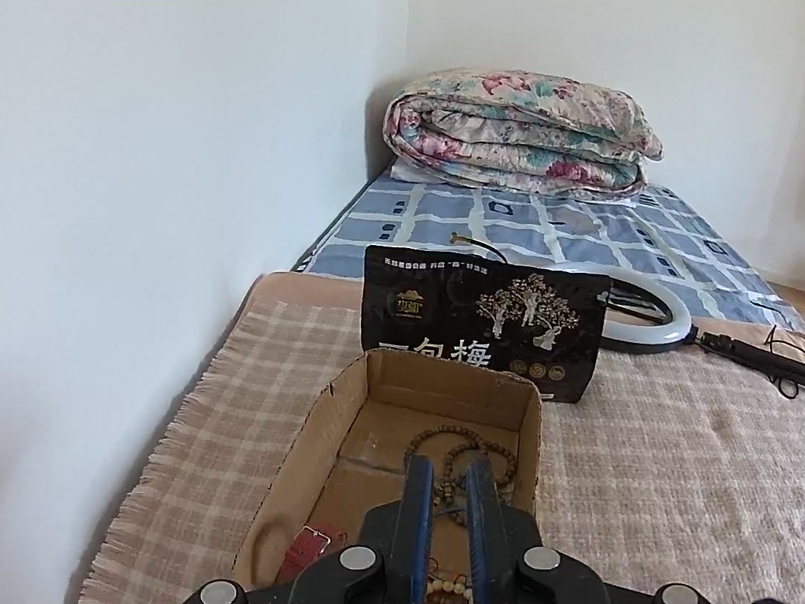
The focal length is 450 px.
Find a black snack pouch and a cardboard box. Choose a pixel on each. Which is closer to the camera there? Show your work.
Black snack pouch: at (520, 319), depth ≈ 43.0 cm
Cardboard box: at (342, 467), depth ≈ 37.4 cm
Depths: 37.4 < 43.0
Closer: cardboard box
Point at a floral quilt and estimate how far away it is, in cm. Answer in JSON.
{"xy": [524, 131], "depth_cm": 105.2}
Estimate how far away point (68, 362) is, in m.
0.259
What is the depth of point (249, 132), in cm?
49.3
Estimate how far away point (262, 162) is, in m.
0.549
